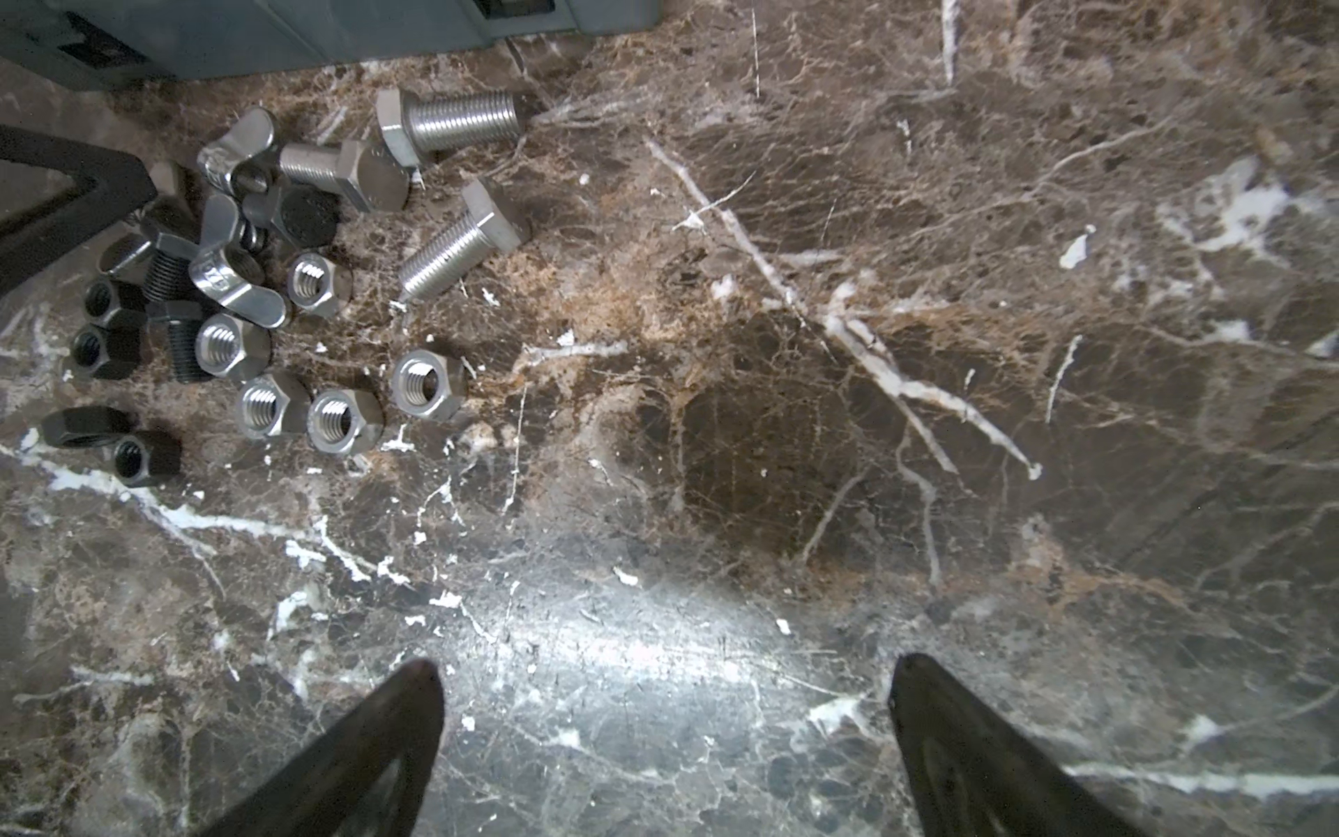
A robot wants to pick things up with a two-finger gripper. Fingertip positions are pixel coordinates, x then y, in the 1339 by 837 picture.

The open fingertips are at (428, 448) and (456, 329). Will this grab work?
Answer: Yes

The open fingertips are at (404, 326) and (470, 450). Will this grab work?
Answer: Yes

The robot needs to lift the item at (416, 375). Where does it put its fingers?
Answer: [[428, 450], [447, 326]]

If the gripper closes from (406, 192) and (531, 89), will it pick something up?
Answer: No

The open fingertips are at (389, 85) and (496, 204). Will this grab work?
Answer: No

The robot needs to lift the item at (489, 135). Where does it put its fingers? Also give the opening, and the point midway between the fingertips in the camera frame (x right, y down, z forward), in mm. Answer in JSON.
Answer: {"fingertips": [[457, 86], [474, 179]], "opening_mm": 38, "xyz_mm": [-80, -105, 187]}

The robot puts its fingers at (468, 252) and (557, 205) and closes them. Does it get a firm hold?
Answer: Yes

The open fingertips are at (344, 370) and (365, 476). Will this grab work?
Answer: Yes

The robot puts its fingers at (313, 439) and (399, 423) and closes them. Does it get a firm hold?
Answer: Yes

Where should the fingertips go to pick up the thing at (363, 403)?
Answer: [[351, 483], [359, 361]]

